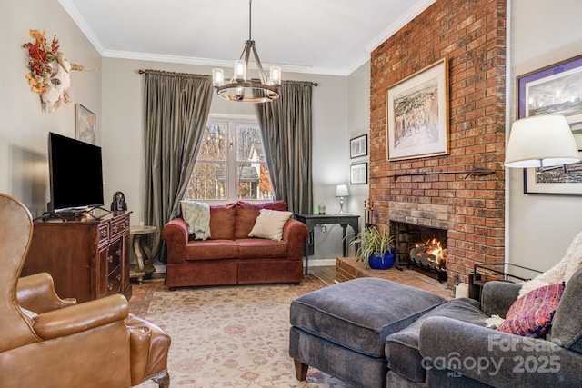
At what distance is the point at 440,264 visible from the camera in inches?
134

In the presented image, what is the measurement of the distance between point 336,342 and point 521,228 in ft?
5.16

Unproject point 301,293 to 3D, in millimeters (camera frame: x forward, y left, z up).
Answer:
(3924, -112, -1073)

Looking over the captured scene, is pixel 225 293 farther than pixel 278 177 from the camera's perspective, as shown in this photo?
No

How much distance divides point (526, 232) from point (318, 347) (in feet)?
5.35

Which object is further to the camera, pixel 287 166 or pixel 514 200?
pixel 287 166

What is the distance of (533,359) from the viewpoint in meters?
1.19

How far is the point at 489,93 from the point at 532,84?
29cm

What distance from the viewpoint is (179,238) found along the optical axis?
3939mm

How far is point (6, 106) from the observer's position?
2.45 m

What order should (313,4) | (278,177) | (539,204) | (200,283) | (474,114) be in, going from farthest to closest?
1. (278,177)
2. (200,283)
3. (313,4)
4. (474,114)
5. (539,204)

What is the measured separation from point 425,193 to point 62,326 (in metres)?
3.00

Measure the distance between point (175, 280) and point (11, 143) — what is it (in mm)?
2061

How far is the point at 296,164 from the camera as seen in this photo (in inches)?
204

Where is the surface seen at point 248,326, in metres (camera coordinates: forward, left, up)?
(2.95, 0.34, -1.07)

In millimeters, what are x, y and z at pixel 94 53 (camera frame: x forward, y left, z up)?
(4352, 2341, 1676)

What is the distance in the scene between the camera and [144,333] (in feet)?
5.32

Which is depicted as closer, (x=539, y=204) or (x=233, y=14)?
(x=539, y=204)

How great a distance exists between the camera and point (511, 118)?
8.54ft

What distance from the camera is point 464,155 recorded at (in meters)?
2.95

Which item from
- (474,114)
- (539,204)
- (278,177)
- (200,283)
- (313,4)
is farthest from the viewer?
(278,177)

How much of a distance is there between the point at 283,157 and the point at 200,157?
1154 millimetres

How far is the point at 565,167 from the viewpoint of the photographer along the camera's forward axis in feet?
6.88
